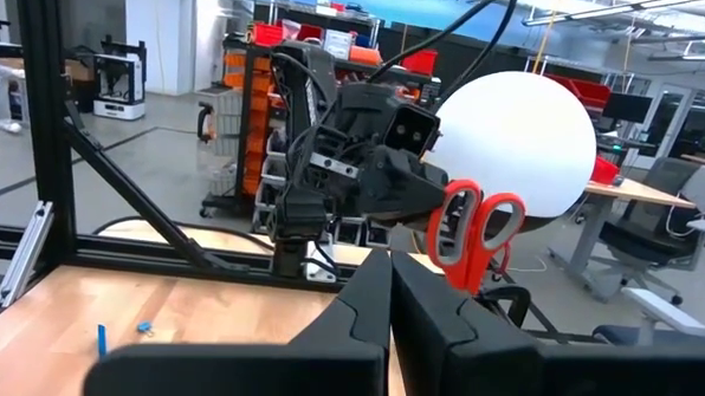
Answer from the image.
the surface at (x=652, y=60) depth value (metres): 4.587
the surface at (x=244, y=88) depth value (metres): 2.482
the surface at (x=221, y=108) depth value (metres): 2.679
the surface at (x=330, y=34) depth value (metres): 2.117
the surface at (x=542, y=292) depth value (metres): 2.536
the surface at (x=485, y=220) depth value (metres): 0.288
